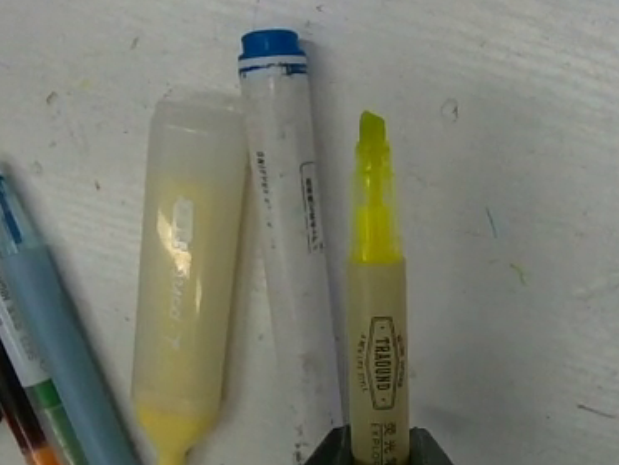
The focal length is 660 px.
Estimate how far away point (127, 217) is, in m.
0.170
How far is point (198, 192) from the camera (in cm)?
15.6
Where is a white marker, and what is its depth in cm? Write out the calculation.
Pixel: (275, 85)
Opposite edges: (263, 250), (323, 243)
Apparent size = √((323 - 263)² + (250 - 243)²) = 60 px
Real size ≈ 1.4 cm
Depth = focal length · real size / apparent size = 660 · 1.4 / 60 = 15.4 cm
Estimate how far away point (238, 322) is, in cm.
17.3
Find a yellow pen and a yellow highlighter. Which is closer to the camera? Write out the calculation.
Yellow pen: at (378, 390), depth ≈ 11.9 cm
Yellow highlighter: at (197, 149), depth ≈ 15.6 cm
Depths: 11.9 < 15.6
Answer: yellow pen
